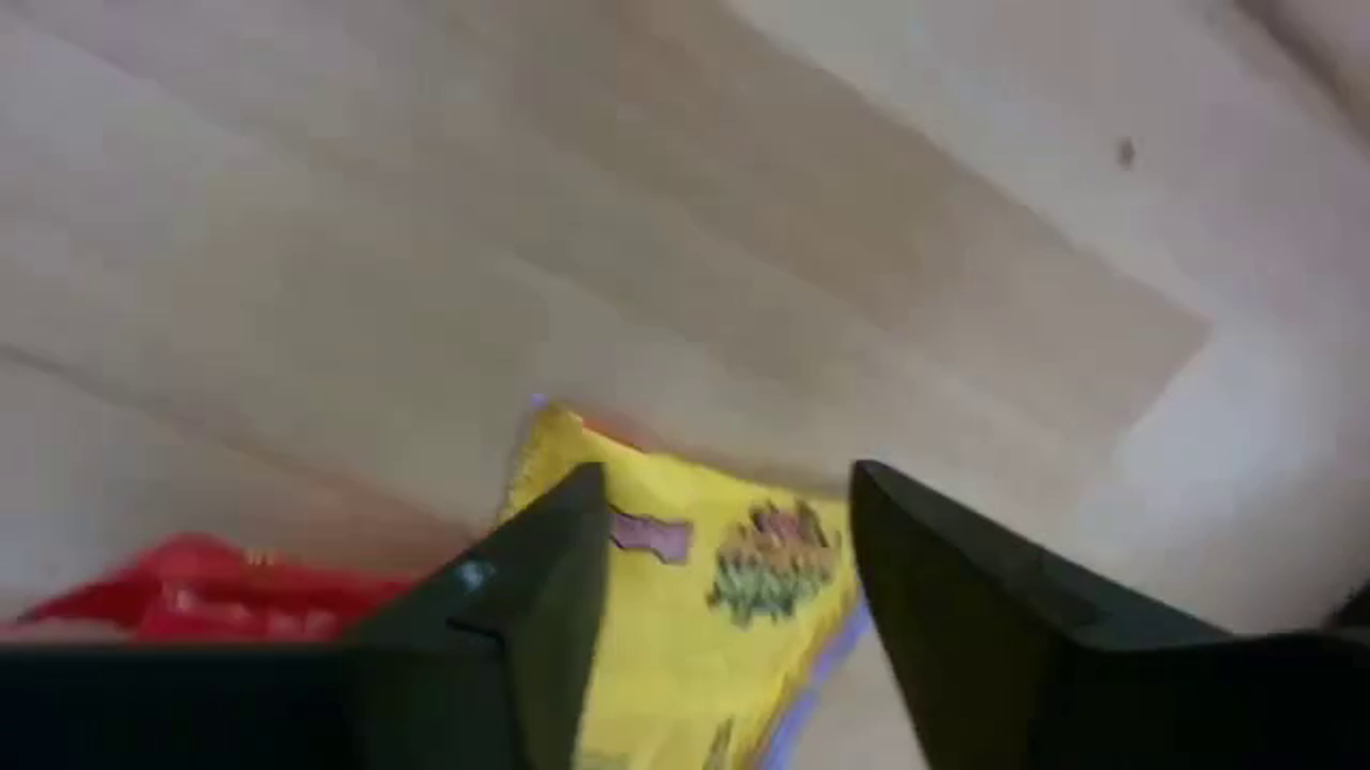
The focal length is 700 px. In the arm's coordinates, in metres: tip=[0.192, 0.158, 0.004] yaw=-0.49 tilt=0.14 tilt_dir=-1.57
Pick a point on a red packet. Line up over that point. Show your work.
Red packet: pixel (204, 589)
Spot straight below the gripper: (737, 446)
Error right in the picture ≈ -0.081 m
Error up in the picture ≈ -0.007 m
Picture right, in the arm's axes = (cos(yaw), sin(yaw)) = (cos(-0.49), sin(-0.49)) = (0.882, -0.471)
Picture up, in the arm's axes = (-sin(yaw), cos(yaw)) = (0.471, 0.882)
Move = error right * picture right + error up * picture up = -0.081 * (0.882, -0.471) + (-0.007) * (0.471, 0.882) = (-0.075, 0.032) m
New position = tip + move = (0.192, 0.158) + (-0.075, 0.032) = (0.117, 0.190) m
Distance to move = sqrt((-0.075)^2 + 0.032^2) = 0.082 m
Already lined up (within 0.02 m)? 0.082 >= 0.02, so no
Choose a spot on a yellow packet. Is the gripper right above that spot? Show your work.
Yellow packet: pixel (707, 589)
Spot straight below the gripper: (737, 446)
Error right in the picture ≈ -0.006 m
Error up in the picture ≈ -0.020 m
Picture right, in the arm's axes = (cos(yaw), sin(yaw)) = (cos(-0.49), sin(-0.49)) = (0.882, -0.471)
Picture up, in the arm's axes = (-sin(yaw), cos(yaw)) = (0.471, 0.882)
Move = error right * picture right + error up * picture up = -0.006 * (0.882, -0.471) + (-0.020) * (0.471, 0.882) = (-0.015, -0.015) m
New position = tip + move = (0.192, 0.158) + (-0.015, -0.015) = (0.177, 0.143) m
Distance to move = sqrt((-0.015)^2 + (-0.015)^2) = 0.021 m
Lined up (within 0.02 m)? 0.021 >= 0.02, so no
